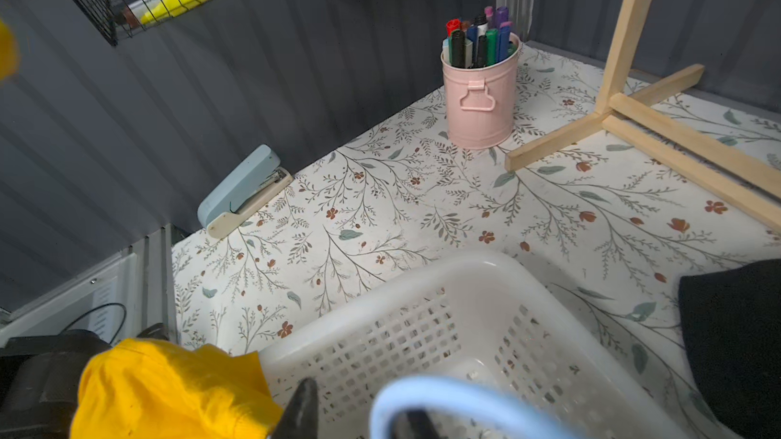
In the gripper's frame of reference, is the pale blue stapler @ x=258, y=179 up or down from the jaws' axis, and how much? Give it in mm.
You'd move 86 mm down.
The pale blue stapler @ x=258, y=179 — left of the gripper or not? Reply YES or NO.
YES
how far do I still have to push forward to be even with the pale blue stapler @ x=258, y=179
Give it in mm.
I'd say 391 mm.
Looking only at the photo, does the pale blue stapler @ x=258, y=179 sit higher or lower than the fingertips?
The pale blue stapler @ x=258, y=179 is higher in the photo.
